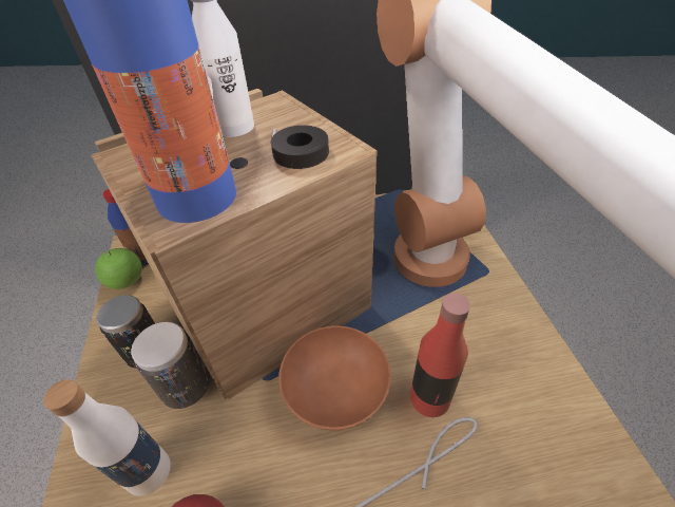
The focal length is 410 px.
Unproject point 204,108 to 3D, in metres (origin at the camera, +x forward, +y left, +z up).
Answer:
(0.371, 0.120, 0.131)

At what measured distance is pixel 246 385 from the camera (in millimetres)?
633

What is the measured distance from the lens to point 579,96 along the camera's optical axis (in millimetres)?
390

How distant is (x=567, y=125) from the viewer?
15.28 inches

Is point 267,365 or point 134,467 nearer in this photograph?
point 134,467

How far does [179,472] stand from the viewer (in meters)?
0.558

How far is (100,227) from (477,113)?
226.7 centimetres

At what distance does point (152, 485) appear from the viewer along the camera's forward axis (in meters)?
0.532

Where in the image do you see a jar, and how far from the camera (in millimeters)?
(123,323), 593 millimeters

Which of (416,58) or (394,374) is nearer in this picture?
(416,58)

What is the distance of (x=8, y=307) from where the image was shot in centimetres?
164.8

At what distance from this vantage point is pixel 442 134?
2.037ft

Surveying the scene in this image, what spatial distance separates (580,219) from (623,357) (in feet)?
2.385

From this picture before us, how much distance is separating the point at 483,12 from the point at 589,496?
617mm

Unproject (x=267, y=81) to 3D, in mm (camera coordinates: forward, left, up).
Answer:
(1022, 174, 426)

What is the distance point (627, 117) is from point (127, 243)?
2.597ft

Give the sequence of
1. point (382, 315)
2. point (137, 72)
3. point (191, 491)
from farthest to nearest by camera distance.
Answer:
1. point (382, 315)
2. point (191, 491)
3. point (137, 72)

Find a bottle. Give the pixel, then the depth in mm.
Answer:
(441, 359), 495 mm

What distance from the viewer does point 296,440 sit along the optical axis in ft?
1.910
